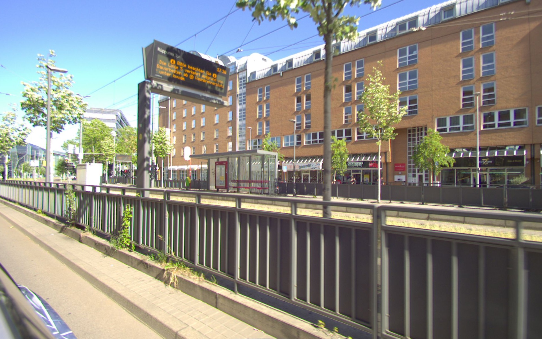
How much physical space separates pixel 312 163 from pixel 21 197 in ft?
105

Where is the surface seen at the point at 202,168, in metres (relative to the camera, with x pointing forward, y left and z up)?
(56.01, 12.81, -0.03)

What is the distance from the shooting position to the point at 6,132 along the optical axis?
18.1 m

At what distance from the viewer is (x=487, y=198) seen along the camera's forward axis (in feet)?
36.3

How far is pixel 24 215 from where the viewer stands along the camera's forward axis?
9.57m

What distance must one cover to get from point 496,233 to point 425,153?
725 inches

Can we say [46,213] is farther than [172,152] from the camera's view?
No

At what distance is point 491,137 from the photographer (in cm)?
2637

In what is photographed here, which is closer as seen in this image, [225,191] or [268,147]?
[225,191]

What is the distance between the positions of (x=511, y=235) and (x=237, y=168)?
52.1 feet

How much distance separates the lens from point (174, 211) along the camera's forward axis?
11603 mm

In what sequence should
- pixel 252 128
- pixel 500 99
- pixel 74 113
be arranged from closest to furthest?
pixel 74 113 < pixel 500 99 < pixel 252 128

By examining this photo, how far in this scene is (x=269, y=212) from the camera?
12.2m

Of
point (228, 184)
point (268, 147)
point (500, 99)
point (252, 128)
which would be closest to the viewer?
point (228, 184)

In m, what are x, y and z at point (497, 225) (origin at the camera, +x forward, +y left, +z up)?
(8.36, -6.84, -1.63)

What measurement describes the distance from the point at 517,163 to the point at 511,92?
627 centimetres

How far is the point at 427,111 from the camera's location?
30.0 metres

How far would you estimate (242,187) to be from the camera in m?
20.3

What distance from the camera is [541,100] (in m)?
24.2

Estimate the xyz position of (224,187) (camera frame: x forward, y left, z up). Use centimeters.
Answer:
(2122, 315, -138)

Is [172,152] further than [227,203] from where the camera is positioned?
Yes

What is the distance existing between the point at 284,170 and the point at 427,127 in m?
17.0

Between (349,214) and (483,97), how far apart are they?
89.3 feet
